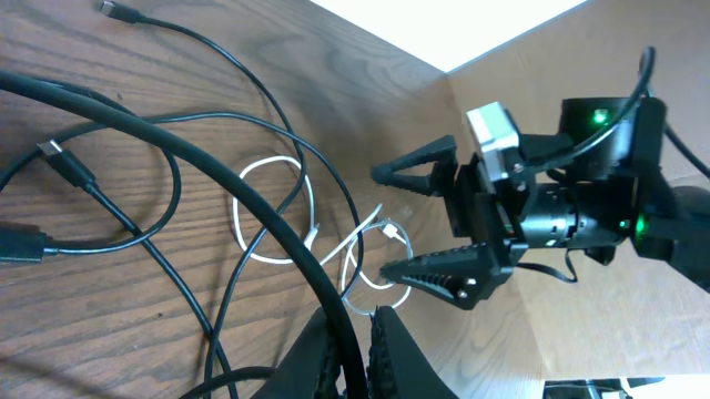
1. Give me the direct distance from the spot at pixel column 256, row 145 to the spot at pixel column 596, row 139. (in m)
0.268m
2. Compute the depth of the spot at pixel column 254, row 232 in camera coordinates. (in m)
0.291m
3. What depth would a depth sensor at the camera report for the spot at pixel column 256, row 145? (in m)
0.319m
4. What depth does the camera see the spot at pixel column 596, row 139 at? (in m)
0.257m
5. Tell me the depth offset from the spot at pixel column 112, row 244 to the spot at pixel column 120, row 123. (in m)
-0.121m
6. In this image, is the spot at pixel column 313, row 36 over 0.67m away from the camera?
no
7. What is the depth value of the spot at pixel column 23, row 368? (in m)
0.162m
